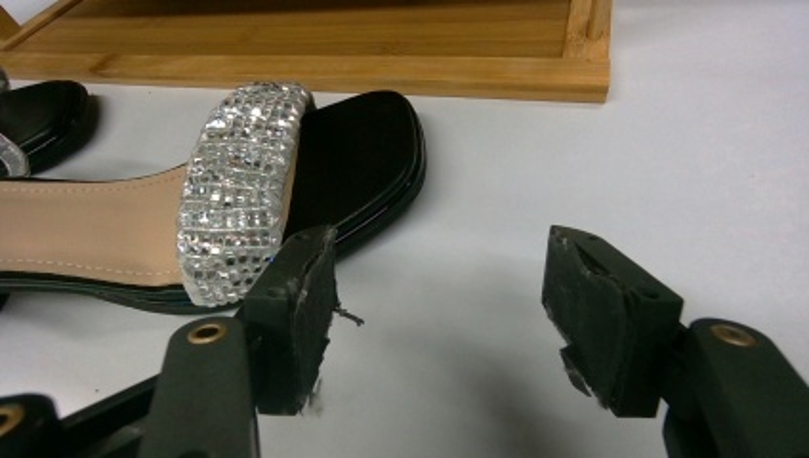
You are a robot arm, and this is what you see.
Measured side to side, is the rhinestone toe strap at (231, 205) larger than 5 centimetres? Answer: nope
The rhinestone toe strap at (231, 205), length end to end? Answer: 8 centimetres
